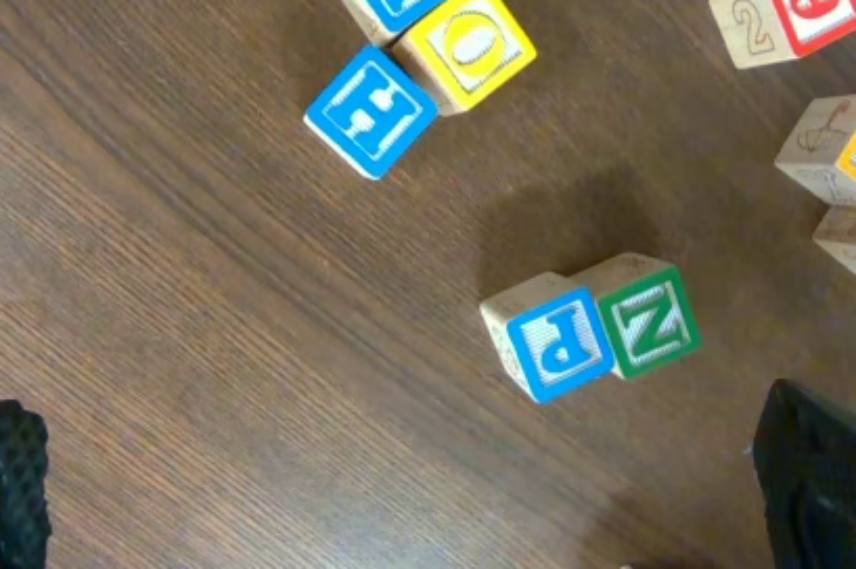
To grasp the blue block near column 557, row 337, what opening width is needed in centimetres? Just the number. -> 2.9
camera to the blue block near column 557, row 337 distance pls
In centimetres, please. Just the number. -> 21.7
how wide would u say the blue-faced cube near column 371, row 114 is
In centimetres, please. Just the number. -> 3.0
